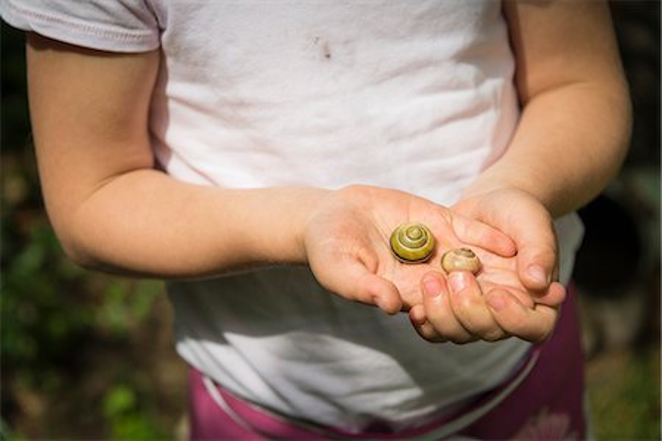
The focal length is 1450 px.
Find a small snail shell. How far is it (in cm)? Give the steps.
Pixel: (412, 243)
Edge pixels: (392, 240), (433, 246)
Span in pixels = sqrt((433 - 392)^2 + (246 - 240)^2) = 41 px
Real span: about 2.1 cm
Depth = focal length * real span / span in pixels = 1450 * 2.1 / 41 = 74.3 cm
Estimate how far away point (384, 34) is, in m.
0.79
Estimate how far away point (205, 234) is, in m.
0.79
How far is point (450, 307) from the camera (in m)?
0.69
